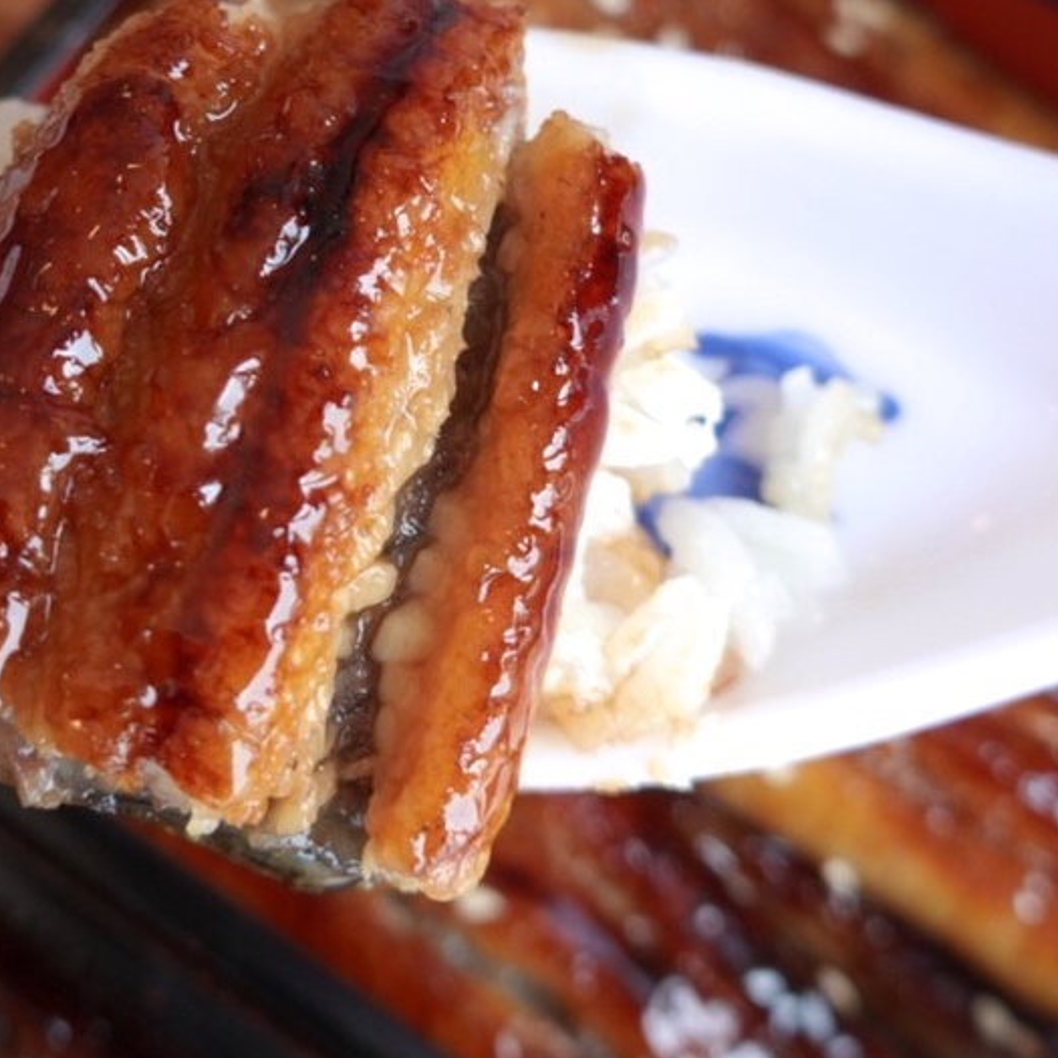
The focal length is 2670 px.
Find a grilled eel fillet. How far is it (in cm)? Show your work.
Location: (244, 438)
Edge pixels: (35, 795), (488, 13)
Size in pixels = sqrt((488 - 35)^2 + (795 - 13)^2) = 904 px
Actual size ≈ 5.0 cm
Depth = focal length * actual size / size in pixels = 2670 * 5.0 / 904 = 14.8 cm
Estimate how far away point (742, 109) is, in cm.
19.9
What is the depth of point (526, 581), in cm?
14.9
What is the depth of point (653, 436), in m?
0.173
